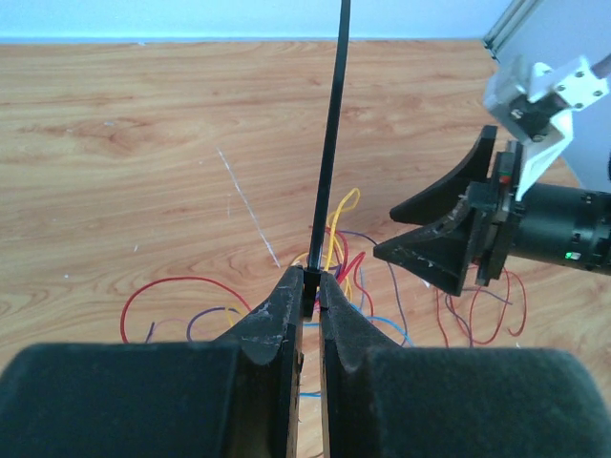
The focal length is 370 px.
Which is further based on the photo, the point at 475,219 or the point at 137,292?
the point at 137,292

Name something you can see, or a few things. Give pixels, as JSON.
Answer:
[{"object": "zip tie", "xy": [329, 162]}]

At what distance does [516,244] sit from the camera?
0.861 feet

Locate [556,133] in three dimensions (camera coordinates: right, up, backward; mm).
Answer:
(139, 56, -209)

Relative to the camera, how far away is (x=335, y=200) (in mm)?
466

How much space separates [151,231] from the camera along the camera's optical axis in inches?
15.18

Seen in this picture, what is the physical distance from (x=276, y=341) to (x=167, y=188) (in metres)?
0.371

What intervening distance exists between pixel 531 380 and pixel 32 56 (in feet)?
1.906

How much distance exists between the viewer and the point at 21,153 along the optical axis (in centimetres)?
38.4

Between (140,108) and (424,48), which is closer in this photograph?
(140,108)

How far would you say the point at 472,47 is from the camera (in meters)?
0.713

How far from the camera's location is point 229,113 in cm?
48.2

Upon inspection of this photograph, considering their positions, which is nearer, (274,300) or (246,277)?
(274,300)

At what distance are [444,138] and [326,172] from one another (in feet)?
1.594

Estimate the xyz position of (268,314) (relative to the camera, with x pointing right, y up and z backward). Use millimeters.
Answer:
(-11, -21, -98)

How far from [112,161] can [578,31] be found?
2.531ft

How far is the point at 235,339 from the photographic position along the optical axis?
0.080m

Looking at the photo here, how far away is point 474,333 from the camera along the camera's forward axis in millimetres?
437
